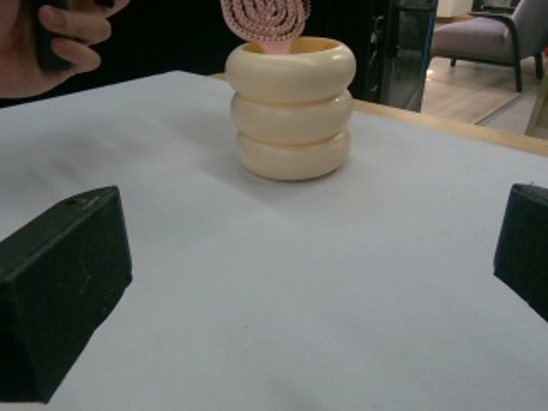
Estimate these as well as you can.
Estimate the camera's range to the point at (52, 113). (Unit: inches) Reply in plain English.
The point at (52, 113) is at a depth of 19.4in.
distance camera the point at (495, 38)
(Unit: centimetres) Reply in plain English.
From the lens, the point at (495, 38) is about 276.1cm away.
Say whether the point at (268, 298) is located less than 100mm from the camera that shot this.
no
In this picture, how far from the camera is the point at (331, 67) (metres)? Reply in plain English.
The distance from the camera to the point at (331, 67) is 0.264m.
